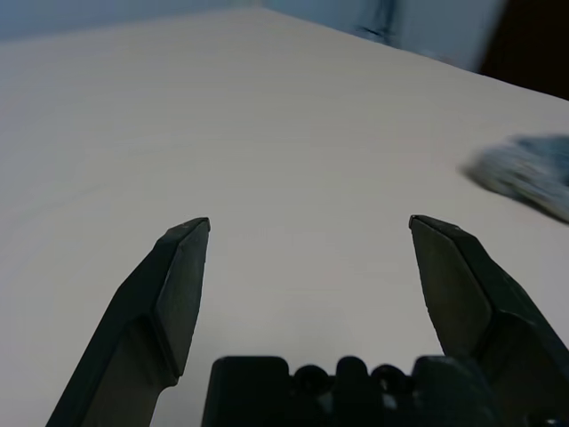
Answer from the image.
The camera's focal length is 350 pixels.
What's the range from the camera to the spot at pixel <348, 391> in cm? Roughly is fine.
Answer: 6 cm
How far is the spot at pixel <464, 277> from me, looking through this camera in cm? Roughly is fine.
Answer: 9 cm
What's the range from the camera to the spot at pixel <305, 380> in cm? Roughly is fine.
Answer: 6 cm
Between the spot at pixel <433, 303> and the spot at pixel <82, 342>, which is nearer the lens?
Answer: the spot at pixel <433, 303>
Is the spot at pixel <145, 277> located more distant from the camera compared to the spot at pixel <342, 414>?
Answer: yes
